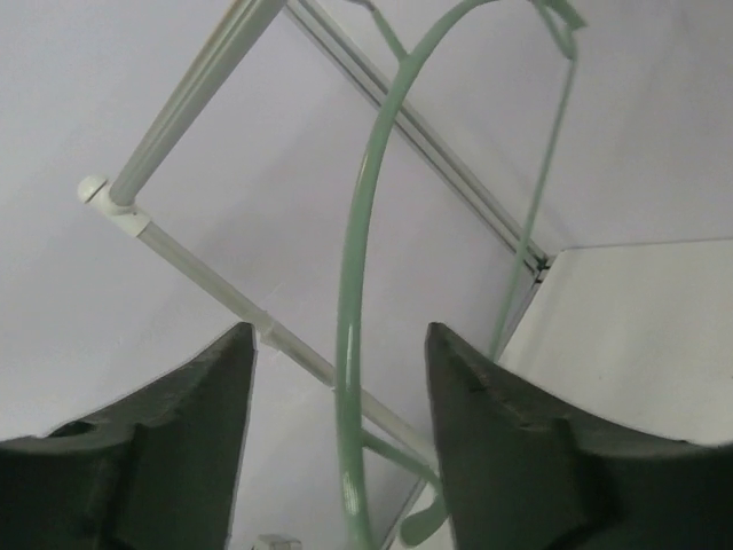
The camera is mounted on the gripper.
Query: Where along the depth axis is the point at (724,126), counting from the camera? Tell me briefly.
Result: About 50.2 cm from the camera.
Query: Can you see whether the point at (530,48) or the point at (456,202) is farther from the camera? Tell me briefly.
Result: The point at (456,202) is further.
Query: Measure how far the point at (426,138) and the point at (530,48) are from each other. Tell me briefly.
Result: About 24.4 cm.
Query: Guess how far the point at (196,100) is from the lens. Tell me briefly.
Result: Approximately 29.3 cm.
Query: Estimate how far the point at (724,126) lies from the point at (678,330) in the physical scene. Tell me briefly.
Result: Around 22.9 cm.
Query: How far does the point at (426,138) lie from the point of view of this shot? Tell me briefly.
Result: Roughly 77.1 cm from the viewpoint.
